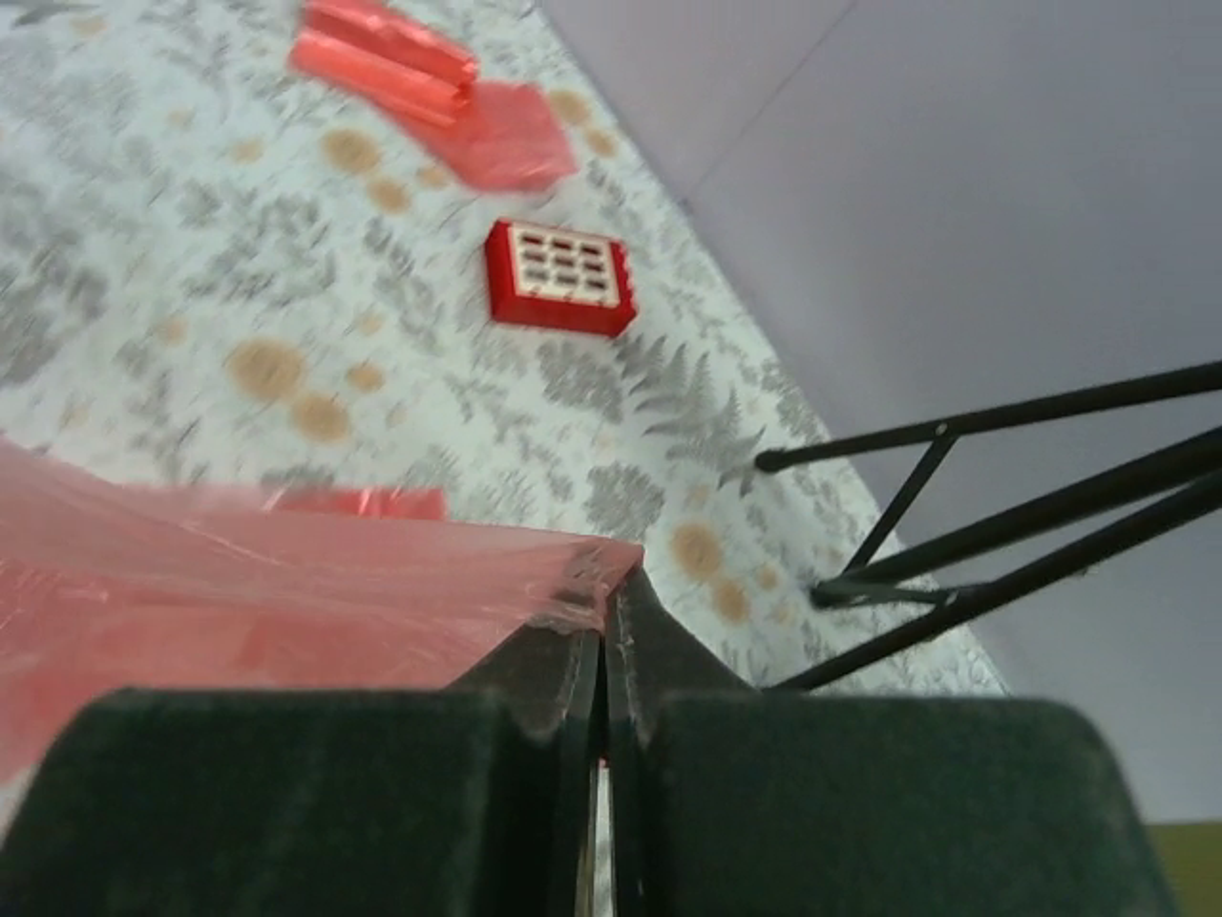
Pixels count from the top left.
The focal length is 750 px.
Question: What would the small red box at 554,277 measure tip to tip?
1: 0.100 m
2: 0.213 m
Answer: 1: 0.100 m

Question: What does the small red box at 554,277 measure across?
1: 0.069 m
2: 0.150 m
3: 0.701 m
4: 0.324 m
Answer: 1: 0.069 m

